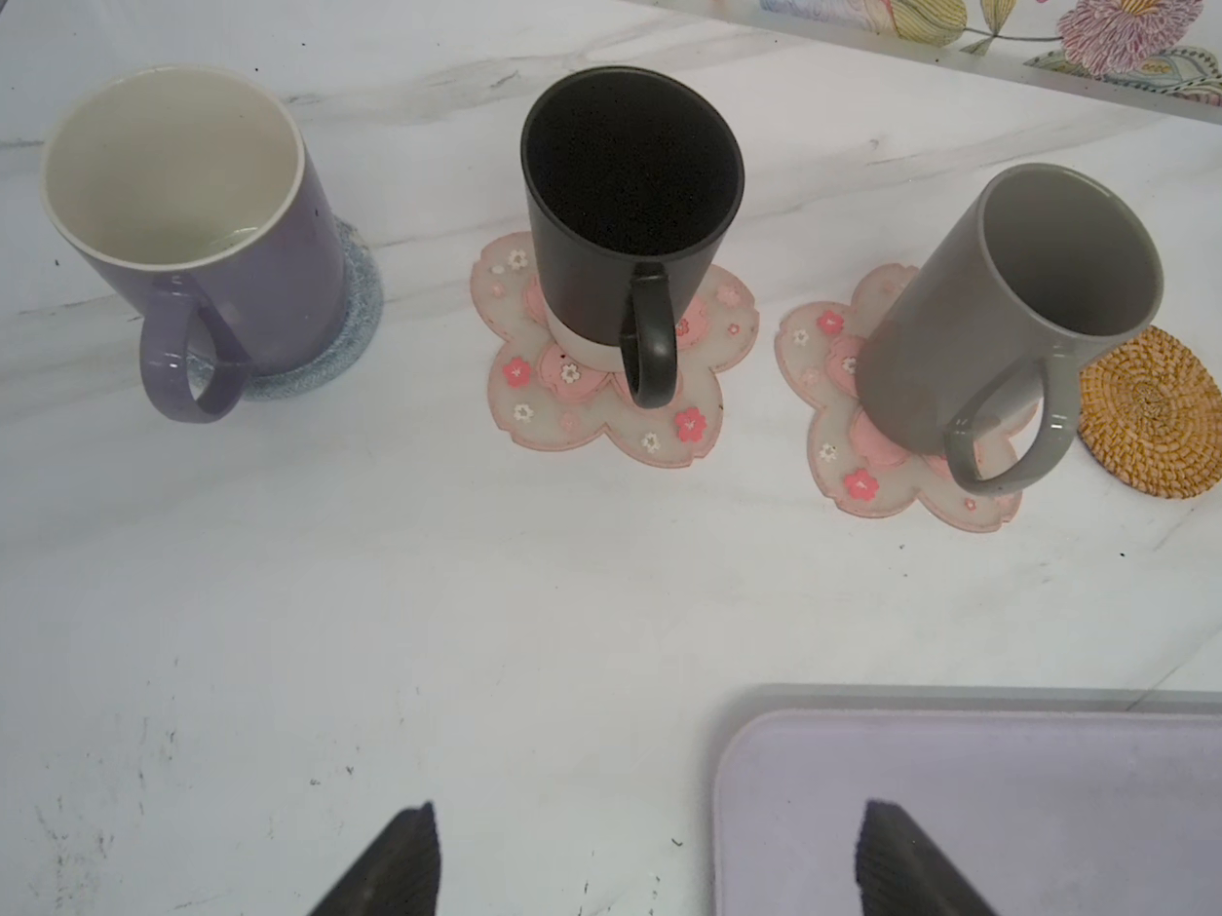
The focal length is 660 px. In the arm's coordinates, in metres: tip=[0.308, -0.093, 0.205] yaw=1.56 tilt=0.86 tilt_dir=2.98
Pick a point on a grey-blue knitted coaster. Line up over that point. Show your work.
Grey-blue knitted coaster: pixel (346, 349)
Where the gripper would land: (576, 784)
Offset right in the picture: about -0.118 m
Offset up in the picture: about 0.182 m
Picture right, in the arm's axes = (cos(yaw), sin(yaw)) = (cos(1.56), sin(1.56)) = (0.011, 1.000)
Picture up, in the arm's axes = (-sin(yaw), cos(yaw)) = (-1.000, 0.011)
Move = offset right * picture right + offset up * picture up = -0.118 * (0.011, 1.000) + 0.182 * (-1.000, 0.011) = (-0.183, -0.116) m
Target = tip + move = (0.308, -0.093) + (-0.183, -0.116) = (0.125, -0.209) m
Length of the move = sqrt((-0.183)^2 + (-0.116)^2) = 0.217 m
Already lined up (within 0.02 m)? 0.217 >= 0.02, so no
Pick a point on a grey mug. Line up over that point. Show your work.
Grey mug: pixel (996, 349)
Where the gripper would land: (576, 784)
Offset right in the picture: about 0.159 m
Offset up in the picture: about 0.154 m
Picture right, in the arm's axes = (cos(yaw), sin(yaw)) = (cos(1.56), sin(1.56)) = (0.011, 1.000)
Picture up, in the arm's axes = (-sin(yaw), cos(yaw)) = (-1.000, 0.011)
Move = offset right * picture right + offset up * picture up = 0.159 * (0.011, 1.000) + 0.154 * (-1.000, 0.011) = (-0.152, 0.161) m
Target = tip + move = (0.308, -0.093) + (-0.152, 0.161) = (0.156, 0.068) m
Length of the move = sqrt((-0.152)^2 + 0.161^2) = 0.221 m
Already lined up (within 0.02 m)? 0.221 >= 0.02, so no
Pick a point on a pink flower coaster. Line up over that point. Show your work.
Pink flower coaster: pixel (560, 401)
Where the gripper would land: (576, 784)
Offset right in the picture: about -0.014 m
Offset up in the picture: about 0.164 m
Picture right, in the arm's axes = (cos(yaw), sin(yaw)) = (cos(1.56), sin(1.56)) = (0.011, 1.000)
Picture up, in the arm's axes = (-sin(yaw), cos(yaw)) = (-1.000, 0.011)
Move = offset right * picture right + offset up * picture up = -0.014 * (0.011, 1.000) + 0.164 * (-1.000, 0.011) = (-0.164, -0.012) m
Target = tip + move = (0.308, -0.093) + (-0.164, -0.012) = (0.144, -0.105) m
Length of the move = sqrt((-0.164)^2 + (-0.012)^2) = 0.164 m
Already lined up (within 0.02 m)? 0.164 >= 0.02, so no
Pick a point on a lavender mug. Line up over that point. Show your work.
Lavender mug: pixel (151, 178)
Where the gripper would land: (576, 784)
Offset right in the picture: about -0.184 m
Offset up in the picture: about 0.216 m
Picture right, in the arm's axes = (cos(yaw), sin(yaw)) = (cos(1.56), sin(1.56)) = (0.011, 1.000)
Picture up, in the arm's axes = (-sin(yaw), cos(yaw)) = (-1.000, 0.011)
Move = offset right * picture right + offset up * picture up = -0.184 * (0.011, 1.000) + 0.216 * (-1.000, 0.011) = (-0.218, -0.182) m
Target = tip + move = (0.308, -0.093) + (-0.218, -0.182) = (0.090, -0.275) m
Length of the move = sqrt((-0.218)^2 + (-0.182)^2) = 0.284 m
Already lined up (within 0.02 m)? 0.284 >= 0.02, so no
